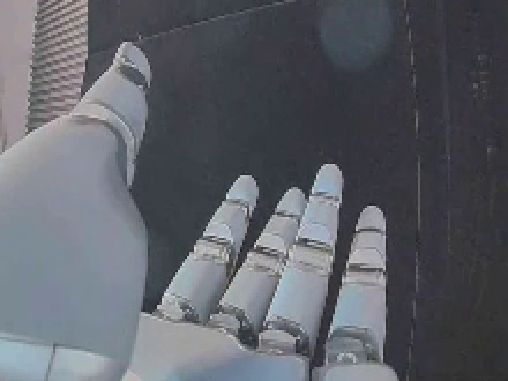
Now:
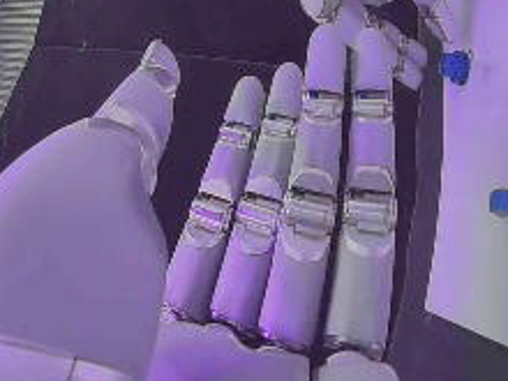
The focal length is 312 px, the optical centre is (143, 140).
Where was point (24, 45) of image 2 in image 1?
[78, 57]
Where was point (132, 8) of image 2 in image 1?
out of view
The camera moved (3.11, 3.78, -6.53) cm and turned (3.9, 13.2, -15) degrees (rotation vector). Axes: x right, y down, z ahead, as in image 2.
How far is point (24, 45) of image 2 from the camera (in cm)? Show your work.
In image 1: (78, 57)
Lens distortion: too large to triangulate
Depth by eye: about 128.6 cm
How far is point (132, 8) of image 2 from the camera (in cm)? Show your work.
In image 1: out of view, so can't triangulate
Depth by eye: about 98.6 cm
